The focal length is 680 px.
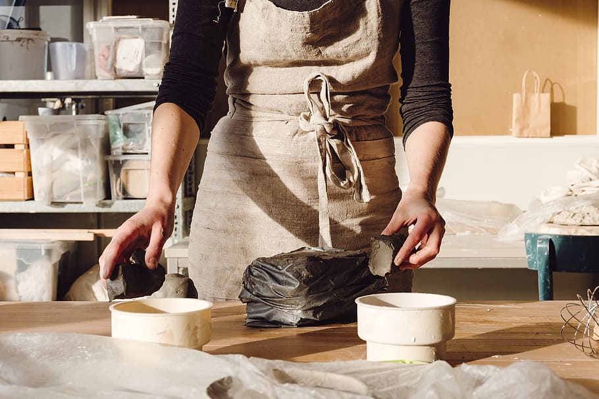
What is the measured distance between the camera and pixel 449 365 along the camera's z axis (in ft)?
2.41

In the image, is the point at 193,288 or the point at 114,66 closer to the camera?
the point at 193,288

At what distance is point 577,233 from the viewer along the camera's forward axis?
6.49 ft

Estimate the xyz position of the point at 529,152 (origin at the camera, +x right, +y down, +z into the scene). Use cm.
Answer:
(103, -21, 305)

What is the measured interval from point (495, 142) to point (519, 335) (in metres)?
2.24

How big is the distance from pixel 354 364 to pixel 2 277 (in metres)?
2.34

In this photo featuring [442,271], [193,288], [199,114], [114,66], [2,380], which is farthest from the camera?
[442,271]

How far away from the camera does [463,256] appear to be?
2.31m

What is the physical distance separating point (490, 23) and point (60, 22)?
1.98 m

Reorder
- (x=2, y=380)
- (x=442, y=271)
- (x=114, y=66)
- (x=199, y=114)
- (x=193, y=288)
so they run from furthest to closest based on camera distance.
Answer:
(x=442, y=271) > (x=114, y=66) > (x=199, y=114) > (x=193, y=288) > (x=2, y=380)

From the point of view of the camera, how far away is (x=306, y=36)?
1314 mm

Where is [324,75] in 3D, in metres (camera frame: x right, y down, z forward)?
(0.05, -0.24, 1.33)

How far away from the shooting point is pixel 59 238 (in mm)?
2721

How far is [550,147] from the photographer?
119 inches

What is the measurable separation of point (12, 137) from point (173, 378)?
2256mm

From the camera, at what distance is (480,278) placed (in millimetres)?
3039

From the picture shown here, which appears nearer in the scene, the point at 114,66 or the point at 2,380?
the point at 2,380

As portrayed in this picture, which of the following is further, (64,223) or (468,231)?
(64,223)

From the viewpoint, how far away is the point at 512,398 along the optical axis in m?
0.60

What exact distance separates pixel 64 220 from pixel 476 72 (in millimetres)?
2040

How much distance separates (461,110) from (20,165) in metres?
1.91

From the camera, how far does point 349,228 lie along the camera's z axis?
1.38 meters

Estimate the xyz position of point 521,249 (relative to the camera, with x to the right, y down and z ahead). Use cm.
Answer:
(75, 17, 230)
